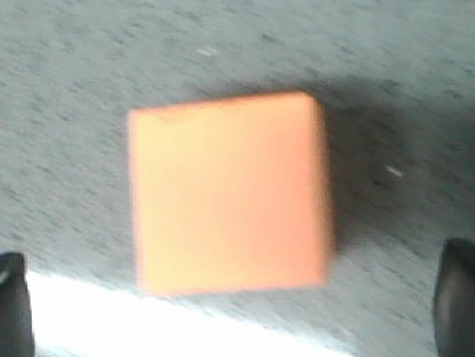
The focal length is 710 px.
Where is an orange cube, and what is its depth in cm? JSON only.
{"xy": [230, 172], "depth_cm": 22.7}
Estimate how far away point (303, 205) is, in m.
0.222
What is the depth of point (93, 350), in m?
0.290
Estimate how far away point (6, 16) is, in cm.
31.2
